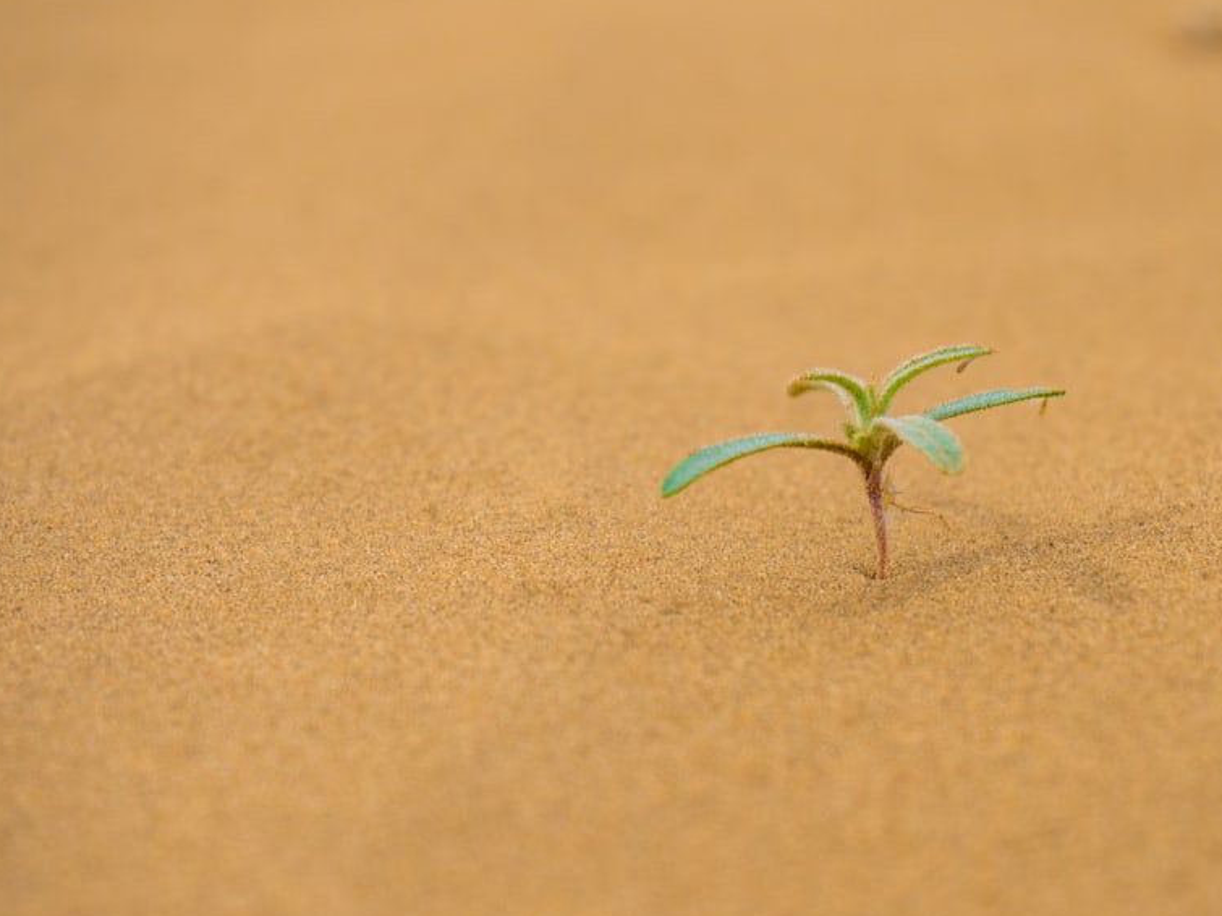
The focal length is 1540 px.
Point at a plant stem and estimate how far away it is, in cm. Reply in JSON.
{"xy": [878, 512], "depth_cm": 24.3}
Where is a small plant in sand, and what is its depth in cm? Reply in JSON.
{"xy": [868, 429], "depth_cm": 23.9}
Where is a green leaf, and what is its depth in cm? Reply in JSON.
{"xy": [740, 452], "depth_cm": 22.6}
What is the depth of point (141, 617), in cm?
23.8
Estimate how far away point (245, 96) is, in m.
0.433
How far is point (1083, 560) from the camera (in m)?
0.245
